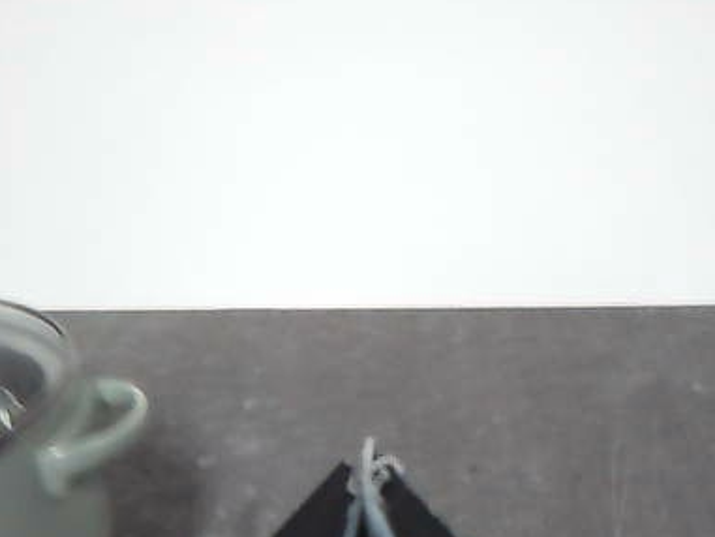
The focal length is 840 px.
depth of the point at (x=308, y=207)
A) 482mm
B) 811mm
B
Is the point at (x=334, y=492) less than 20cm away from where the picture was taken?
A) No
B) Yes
B
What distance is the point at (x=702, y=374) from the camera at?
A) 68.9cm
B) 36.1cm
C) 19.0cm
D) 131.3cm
A
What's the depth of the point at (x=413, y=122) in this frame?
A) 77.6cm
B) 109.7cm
A
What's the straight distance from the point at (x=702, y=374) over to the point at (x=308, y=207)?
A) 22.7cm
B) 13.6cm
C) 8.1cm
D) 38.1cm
D
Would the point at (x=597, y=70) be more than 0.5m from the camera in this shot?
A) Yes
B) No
A
